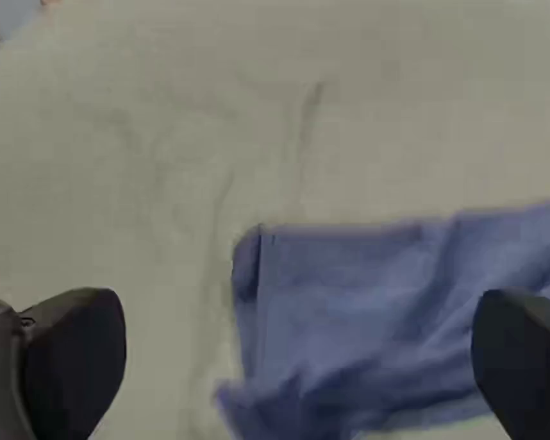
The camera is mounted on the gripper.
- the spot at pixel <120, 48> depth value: 0.547 m
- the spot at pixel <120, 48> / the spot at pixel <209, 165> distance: 0.377 m
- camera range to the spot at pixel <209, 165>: 0.339 m
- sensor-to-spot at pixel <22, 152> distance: 0.385 m
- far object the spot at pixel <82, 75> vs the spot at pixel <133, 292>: The spot at pixel <82, 75>
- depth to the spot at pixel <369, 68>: 0.421 m
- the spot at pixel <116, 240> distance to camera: 0.295 m
